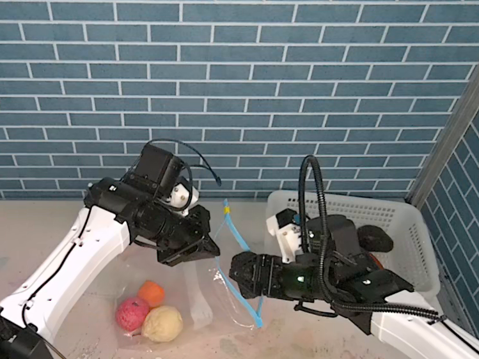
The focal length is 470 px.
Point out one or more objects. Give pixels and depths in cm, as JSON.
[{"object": "dark toy avocado", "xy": [371, 237], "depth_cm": 109.2}, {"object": "pink toy fruit", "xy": [130, 314], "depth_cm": 94.6}, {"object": "clear zip top bag", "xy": [159, 304], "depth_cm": 96.1}, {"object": "orange toy fruit", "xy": [154, 295], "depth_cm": 98.5}, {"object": "cream toy bun", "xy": [161, 324], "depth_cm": 94.1}, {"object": "white plastic basket", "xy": [414, 262], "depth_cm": 103.5}]
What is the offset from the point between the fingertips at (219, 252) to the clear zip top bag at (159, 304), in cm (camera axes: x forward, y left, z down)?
14.7, 10.7, 10.9
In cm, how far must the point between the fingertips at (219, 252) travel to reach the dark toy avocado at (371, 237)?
47.3
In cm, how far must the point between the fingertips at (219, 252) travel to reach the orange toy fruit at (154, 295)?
22.8
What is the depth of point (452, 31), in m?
0.926
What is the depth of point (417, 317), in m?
0.553
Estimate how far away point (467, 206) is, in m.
1.064
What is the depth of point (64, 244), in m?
0.562
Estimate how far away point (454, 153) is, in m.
1.118
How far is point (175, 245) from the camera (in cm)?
72.9
